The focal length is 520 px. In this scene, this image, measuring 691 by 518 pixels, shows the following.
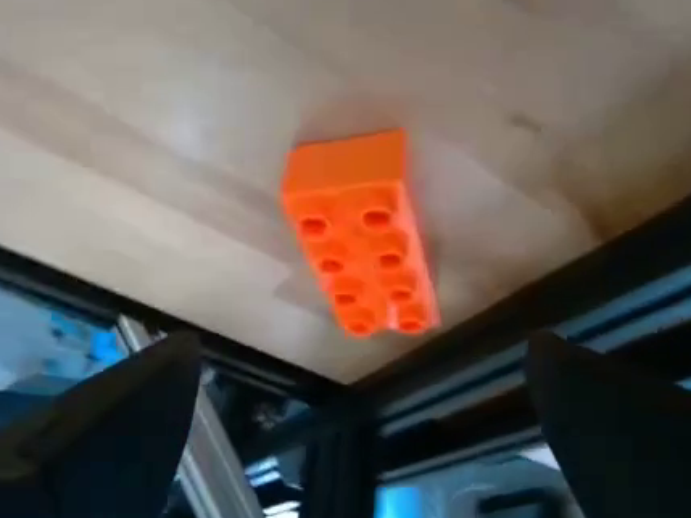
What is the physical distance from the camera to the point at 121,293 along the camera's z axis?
209mm

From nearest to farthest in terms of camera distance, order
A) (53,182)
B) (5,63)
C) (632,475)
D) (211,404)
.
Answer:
(632,475)
(5,63)
(53,182)
(211,404)

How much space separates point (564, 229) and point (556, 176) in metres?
0.02

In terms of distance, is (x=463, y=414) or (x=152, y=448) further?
(x=463, y=414)

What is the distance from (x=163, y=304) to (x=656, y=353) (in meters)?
0.18

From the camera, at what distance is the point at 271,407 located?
0.23 metres

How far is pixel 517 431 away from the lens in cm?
20.8

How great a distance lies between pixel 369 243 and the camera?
5.58 inches

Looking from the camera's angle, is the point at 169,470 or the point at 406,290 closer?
the point at 169,470

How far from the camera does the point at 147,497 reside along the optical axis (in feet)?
0.25

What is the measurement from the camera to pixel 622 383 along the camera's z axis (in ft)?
0.26

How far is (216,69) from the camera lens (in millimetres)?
125

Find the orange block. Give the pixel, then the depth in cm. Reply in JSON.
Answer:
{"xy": [361, 230], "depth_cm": 13.8}

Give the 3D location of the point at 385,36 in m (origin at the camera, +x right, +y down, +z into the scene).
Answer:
(0.008, -0.047, 0.110)

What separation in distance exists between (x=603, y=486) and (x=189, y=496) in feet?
0.51

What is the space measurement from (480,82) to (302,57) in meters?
0.04

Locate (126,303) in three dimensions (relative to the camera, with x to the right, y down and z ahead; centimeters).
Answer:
(-8.9, 1.8, 20.8)

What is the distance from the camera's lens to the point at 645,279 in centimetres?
13.5
